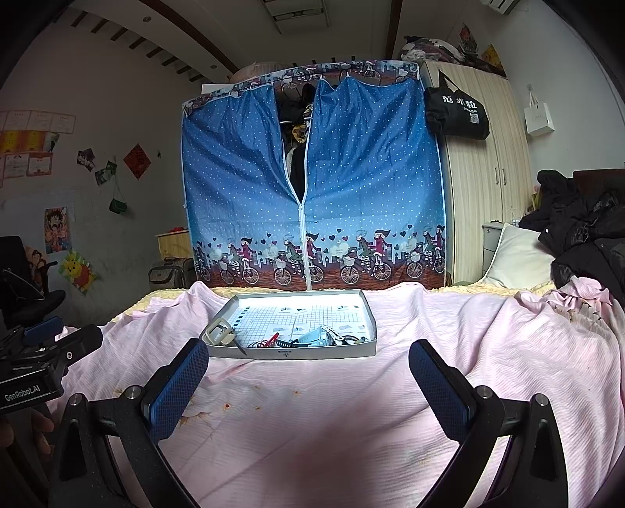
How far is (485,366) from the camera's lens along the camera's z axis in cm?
25.3

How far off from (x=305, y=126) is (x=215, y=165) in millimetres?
582

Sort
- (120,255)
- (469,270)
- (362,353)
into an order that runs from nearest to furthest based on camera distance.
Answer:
(362,353) → (469,270) → (120,255)

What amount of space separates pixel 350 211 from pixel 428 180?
454mm

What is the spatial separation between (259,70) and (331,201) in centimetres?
109.7

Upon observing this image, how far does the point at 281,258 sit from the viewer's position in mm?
1299

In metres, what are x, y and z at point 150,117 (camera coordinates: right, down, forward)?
(-1.943, -1.907, 2.018)

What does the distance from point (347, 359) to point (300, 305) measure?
25.6 cm

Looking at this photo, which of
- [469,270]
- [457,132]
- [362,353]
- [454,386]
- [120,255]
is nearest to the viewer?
[454,386]

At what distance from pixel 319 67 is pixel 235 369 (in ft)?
4.96

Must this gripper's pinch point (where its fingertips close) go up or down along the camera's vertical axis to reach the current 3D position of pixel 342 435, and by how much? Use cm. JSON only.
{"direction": "down", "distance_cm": 14.7}

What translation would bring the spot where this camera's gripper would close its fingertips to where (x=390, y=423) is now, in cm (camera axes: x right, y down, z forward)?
(9.6, 14.3, 10.4)

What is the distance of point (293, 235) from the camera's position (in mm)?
1251

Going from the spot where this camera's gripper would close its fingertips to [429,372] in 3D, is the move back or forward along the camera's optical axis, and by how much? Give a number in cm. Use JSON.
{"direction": "back", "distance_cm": 4.7}

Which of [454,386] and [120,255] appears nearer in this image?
[454,386]

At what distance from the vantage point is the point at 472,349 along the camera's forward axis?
327mm

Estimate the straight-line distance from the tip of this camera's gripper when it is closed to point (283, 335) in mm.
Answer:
384

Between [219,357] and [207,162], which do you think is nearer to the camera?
[219,357]

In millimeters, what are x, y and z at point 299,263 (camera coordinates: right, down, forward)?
(-47, -47, 1287)

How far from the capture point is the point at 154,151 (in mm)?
2178

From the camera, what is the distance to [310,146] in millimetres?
1134

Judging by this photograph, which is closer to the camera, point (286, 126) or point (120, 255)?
point (286, 126)

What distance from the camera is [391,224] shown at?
1143 millimetres

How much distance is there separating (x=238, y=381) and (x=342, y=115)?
1.26 m

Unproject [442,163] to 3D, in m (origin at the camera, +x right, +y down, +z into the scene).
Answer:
(0.743, -0.607, 1.084)

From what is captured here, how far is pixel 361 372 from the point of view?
35.4 cm

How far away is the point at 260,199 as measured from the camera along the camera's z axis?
4.107 feet
